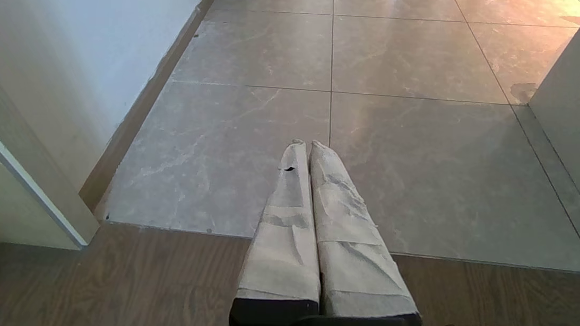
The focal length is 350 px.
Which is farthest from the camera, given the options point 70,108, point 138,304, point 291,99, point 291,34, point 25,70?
point 291,34

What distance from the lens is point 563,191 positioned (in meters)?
0.979

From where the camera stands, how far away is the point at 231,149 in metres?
1.048

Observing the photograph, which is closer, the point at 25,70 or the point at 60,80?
the point at 25,70

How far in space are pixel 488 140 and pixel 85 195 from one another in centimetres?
117.9

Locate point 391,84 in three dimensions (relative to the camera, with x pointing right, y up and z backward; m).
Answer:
(0.373, 0.293, -1.309)

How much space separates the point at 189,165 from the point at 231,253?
320 millimetres

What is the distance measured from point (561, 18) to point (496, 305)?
159.1 cm

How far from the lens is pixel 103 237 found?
2.706 feet

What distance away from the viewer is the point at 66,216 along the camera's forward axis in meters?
0.712

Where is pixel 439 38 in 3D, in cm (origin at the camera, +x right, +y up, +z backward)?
(65.2, 54.8, -155.8)

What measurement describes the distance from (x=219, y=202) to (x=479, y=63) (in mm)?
1183

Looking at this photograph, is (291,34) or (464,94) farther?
(291,34)

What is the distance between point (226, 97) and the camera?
4.012 ft

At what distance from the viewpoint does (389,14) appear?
1.709 meters

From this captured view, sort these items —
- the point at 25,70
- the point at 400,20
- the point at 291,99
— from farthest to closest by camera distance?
the point at 400,20
the point at 291,99
the point at 25,70

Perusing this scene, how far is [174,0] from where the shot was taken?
1.314 m

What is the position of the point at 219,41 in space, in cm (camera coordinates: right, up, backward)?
(-31.1, 52.9, -149.7)

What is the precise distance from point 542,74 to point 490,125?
0.434m

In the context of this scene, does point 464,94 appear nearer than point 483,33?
Yes

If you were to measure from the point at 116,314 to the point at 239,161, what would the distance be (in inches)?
19.64

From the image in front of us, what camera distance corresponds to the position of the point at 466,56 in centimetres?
144.9

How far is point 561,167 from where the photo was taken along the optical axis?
3.414ft
